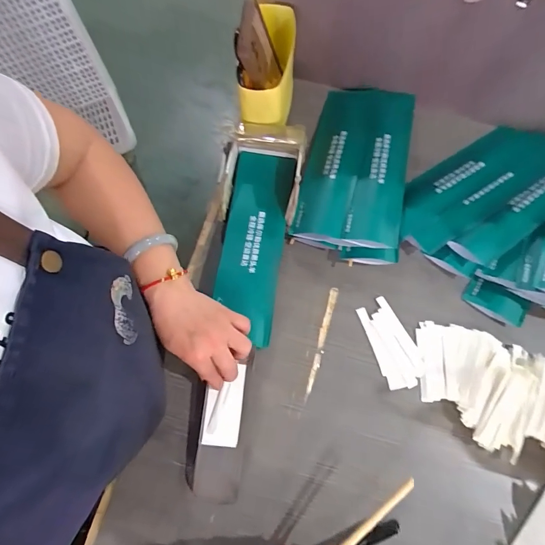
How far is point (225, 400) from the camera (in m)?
0.447
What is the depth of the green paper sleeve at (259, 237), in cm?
50.6
